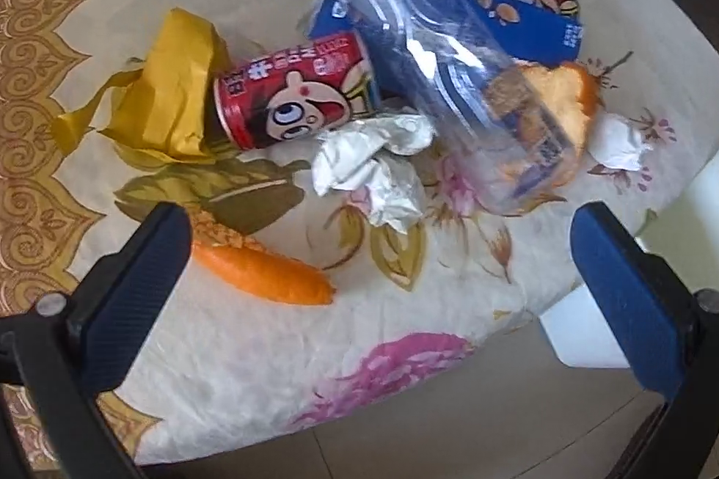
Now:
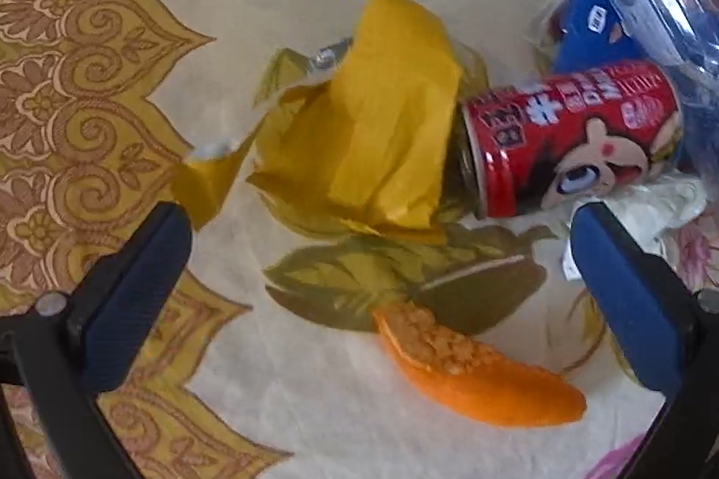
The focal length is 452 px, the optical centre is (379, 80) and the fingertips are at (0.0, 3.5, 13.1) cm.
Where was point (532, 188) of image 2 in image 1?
[256, 121]
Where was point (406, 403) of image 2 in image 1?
[200, 279]
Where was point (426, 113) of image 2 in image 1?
[192, 81]
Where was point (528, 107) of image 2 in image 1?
[250, 69]
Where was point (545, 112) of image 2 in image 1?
[260, 71]
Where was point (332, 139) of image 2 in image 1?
[144, 104]
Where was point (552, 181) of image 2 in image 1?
[267, 115]
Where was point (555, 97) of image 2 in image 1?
[269, 61]
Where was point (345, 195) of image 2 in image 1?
[152, 137]
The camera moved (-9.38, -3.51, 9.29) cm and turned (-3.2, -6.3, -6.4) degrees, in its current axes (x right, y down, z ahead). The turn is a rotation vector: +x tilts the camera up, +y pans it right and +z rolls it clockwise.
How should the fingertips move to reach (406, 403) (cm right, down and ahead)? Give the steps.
In image 1: (200, 279)
Lens distortion: too large to triangulate
Depth ≈ 13.8 cm
Right of the camera ≈ 1.0 cm
Down from the camera ≈ 12.2 cm
From the fingertips = (right, down, depth) − fingertips = (1.0, 12.2, 13.8) − (0.0, 3.5, 13.1) = (1.0, 8.7, 0.7) cm
Between the fingers? no
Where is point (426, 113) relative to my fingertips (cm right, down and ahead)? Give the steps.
In image 1: (192, 81)
Lens distortion: too large to triangulate
Depth ≈ 15.6 cm
Right of the camera = (x − centre x) × depth / focal length = (426 − 379) × 15.6 / 452 = 1.6 cm
Down from the camera = (y − centre y) × depth / focal length = (113 − 80) × 15.6 / 452 = 1.1 cm
From the fingertips = (right, down, depth) − fingertips = (1.6, 1.1, 15.6) − (0.0, 3.5, 13.1) = (1.6, -2.4, 2.5) cm
Between the fingers? no
